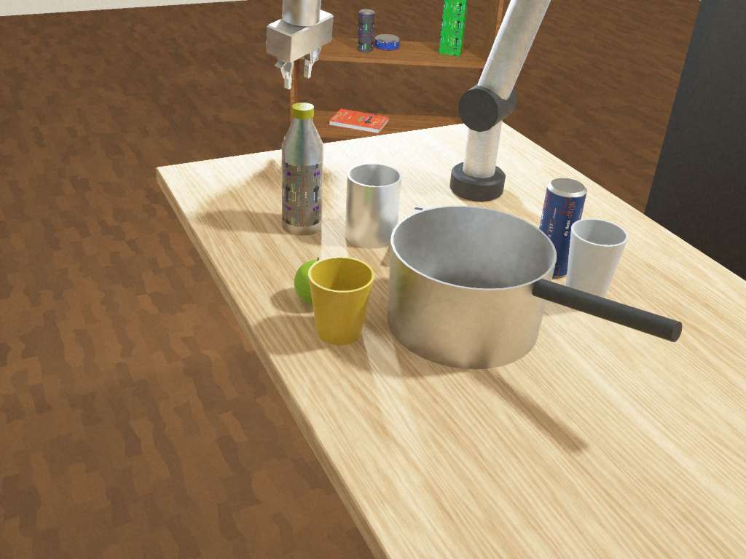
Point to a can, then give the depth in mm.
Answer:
[562,217], 1091 mm

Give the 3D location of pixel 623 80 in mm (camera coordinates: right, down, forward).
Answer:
(1371, -1089, 4450)

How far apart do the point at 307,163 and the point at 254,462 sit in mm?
1004

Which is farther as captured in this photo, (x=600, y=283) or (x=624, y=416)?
(x=600, y=283)

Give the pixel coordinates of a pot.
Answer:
(484, 314)

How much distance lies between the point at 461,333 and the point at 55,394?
1492 mm

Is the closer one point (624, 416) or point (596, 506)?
point (596, 506)

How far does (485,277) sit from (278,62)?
1.840 feet

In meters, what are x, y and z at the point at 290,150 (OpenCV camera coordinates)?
(-0.116, -0.181, 1.140)

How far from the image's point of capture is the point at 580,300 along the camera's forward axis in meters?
0.883

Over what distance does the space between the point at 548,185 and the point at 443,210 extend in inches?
6.02

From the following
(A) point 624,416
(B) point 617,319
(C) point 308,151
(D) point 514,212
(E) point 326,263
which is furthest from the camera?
(D) point 514,212

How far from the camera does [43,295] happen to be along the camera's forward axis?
2.454 metres

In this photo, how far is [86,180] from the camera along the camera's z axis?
310.1 cm

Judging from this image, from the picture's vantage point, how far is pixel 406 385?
93.4 centimetres

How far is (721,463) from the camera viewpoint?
85.6 centimetres

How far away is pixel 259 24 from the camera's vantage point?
4.968 meters

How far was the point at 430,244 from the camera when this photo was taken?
108.3 cm

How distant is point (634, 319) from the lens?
83.8cm
